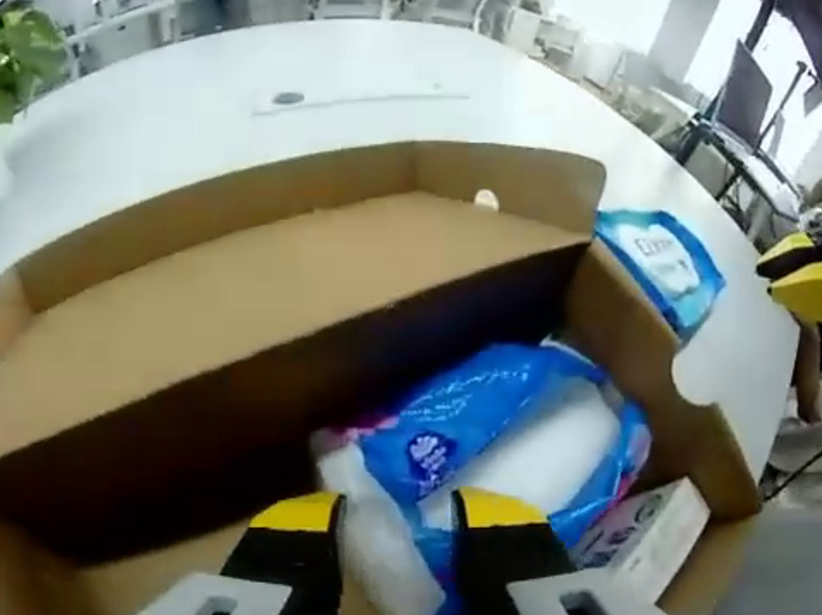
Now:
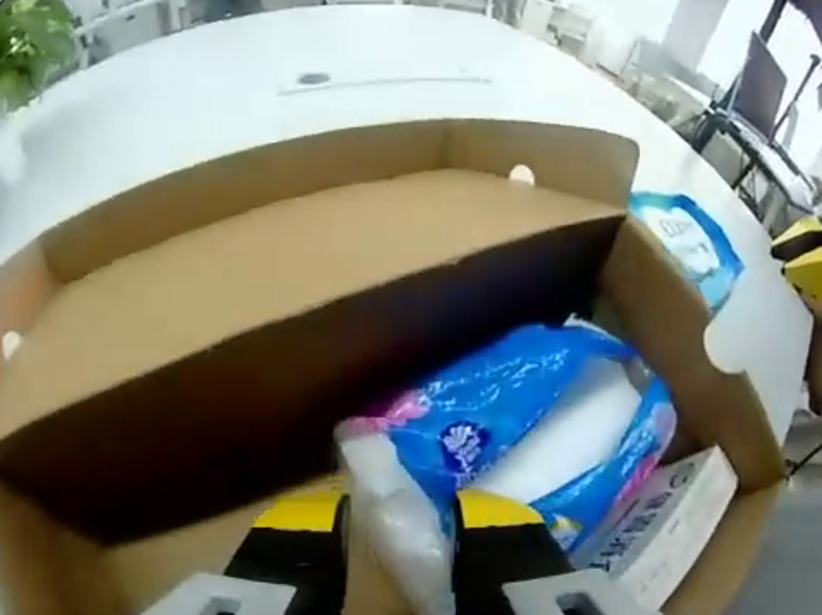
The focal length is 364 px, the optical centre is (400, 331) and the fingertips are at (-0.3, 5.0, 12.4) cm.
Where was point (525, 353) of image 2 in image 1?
[492, 368]
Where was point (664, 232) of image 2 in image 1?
[639, 252]
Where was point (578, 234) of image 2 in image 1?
[541, 262]
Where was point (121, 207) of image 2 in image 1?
[95, 235]
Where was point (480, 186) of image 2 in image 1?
[445, 211]
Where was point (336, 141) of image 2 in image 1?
[308, 166]
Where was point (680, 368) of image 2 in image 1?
[651, 393]
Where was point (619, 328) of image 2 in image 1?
[590, 349]
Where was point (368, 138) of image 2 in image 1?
[338, 162]
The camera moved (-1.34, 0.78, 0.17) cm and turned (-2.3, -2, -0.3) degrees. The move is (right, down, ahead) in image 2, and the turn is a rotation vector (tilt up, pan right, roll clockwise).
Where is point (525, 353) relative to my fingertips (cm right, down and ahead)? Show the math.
Match in image 1: (492, 368)
Lens distortion: too large to triangulate
Depth by eye ≈ 13.9 cm
Right of the camera ≈ 5.0 cm
Down from the camera ≈ 0.8 cm
From the fingertips = (right, down, depth) − fingertips = (5.0, 0.8, 13.9) − (-0.3, 5.0, 12.4) = (5.3, -4.2, 1.5) cm
Between the fingers? no
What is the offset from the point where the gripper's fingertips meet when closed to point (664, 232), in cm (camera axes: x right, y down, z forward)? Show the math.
Match in image 1: (639, 252)
Lens distortion: too large to triangulate
Depth by eye ≈ 22.6 cm
Right of the camera ≈ 21.1 cm
Down from the camera ≈ -7.9 cm
From the fingertips = (right, down, depth) − fingertips = (21.1, -7.9, 22.6) − (-0.3, 5.0, 12.4) = (21.4, -12.9, 10.2) cm
Between the fingers? no
